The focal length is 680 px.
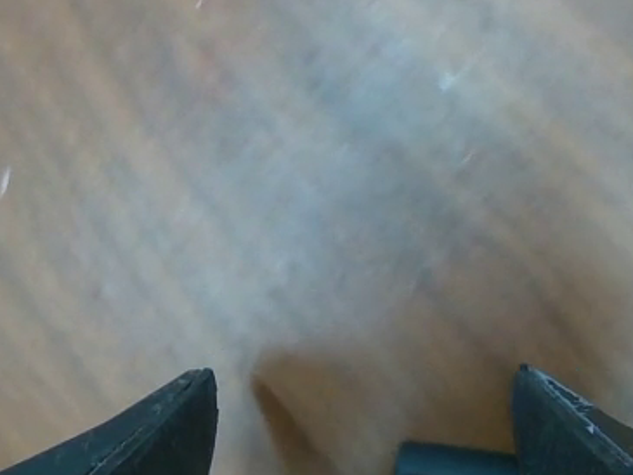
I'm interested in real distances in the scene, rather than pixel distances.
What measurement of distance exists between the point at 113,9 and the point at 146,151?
0.118 feet

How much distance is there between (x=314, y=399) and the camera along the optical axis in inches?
6.34

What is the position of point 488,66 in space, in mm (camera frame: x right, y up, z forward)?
(38, 37, 150)

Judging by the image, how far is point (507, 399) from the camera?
14.8 centimetres

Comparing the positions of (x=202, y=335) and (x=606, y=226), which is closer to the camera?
(x=606, y=226)

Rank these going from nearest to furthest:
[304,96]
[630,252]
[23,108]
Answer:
[630,252] → [304,96] → [23,108]

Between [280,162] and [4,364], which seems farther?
[4,364]

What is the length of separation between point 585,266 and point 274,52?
0.282ft

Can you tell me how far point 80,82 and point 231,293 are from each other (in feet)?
0.22

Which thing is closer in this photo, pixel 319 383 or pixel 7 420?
pixel 319 383

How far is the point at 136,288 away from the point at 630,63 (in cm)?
12.6

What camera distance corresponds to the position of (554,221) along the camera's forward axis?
5.75 inches

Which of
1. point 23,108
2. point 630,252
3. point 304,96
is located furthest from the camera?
point 23,108

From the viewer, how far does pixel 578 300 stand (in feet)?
0.47

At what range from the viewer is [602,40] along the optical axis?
14.4 cm

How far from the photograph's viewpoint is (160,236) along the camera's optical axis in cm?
17.3

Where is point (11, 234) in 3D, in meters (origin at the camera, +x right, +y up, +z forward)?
(-0.080, 0.000, 0.185)

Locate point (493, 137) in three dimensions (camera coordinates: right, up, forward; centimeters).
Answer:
(3.9, 2.2, 15.0)

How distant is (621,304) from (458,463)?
5.0cm

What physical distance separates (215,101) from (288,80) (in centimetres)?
1.9

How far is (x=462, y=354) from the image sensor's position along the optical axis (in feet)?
0.50

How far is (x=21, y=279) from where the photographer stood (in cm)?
18.4

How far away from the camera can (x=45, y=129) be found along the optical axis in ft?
0.60
